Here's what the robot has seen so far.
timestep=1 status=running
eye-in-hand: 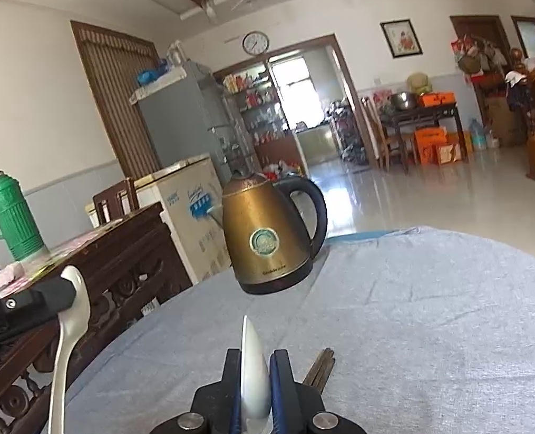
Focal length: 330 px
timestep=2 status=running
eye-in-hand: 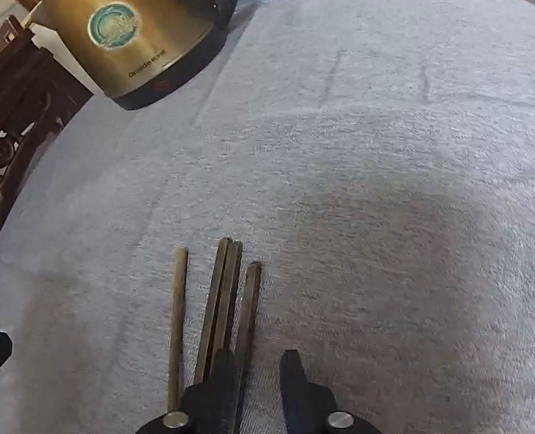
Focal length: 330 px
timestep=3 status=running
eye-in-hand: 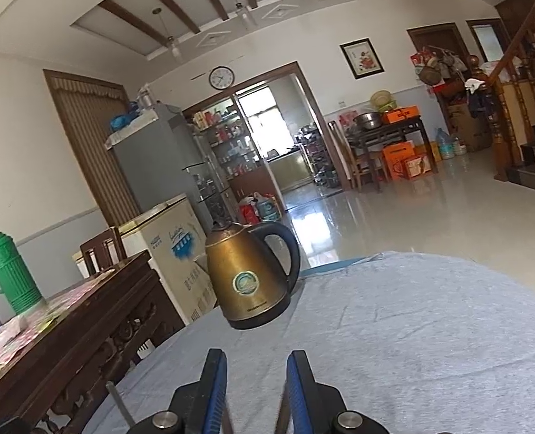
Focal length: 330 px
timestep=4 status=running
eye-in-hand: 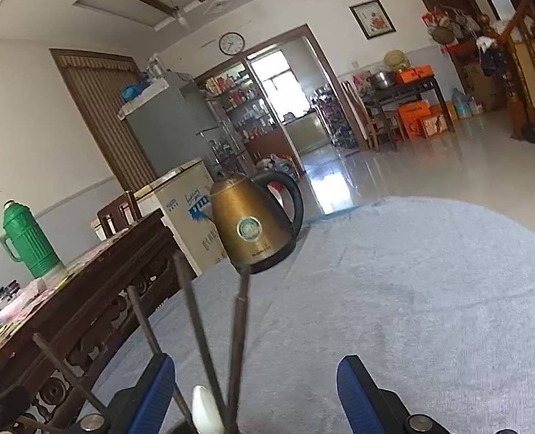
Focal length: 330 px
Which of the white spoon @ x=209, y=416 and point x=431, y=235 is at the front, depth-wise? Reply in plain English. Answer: Pretty sure it's the white spoon @ x=209, y=416.
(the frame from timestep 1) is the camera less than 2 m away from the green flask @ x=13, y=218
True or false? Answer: true
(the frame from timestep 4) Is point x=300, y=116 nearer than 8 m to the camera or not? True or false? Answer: true
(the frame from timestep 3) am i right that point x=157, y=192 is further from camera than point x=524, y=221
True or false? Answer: true
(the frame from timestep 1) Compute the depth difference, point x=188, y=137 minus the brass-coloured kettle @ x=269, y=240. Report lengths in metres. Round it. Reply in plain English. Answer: Estimated 2.3 m.
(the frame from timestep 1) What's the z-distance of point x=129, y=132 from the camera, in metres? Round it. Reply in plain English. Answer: Somewhere near 2.7 m.
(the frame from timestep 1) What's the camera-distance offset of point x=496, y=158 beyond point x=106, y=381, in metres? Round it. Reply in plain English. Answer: Around 2.8 m, I think.
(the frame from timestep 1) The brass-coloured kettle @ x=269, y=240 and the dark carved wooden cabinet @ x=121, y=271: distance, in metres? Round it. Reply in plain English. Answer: It's about 0.4 m.
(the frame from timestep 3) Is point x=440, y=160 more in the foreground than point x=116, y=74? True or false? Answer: false
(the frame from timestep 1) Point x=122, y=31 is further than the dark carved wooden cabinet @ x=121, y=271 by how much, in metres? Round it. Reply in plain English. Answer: Depth difference is 2.2 m.
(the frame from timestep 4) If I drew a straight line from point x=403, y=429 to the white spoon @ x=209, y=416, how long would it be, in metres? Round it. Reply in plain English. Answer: They're about 0.2 m apart.
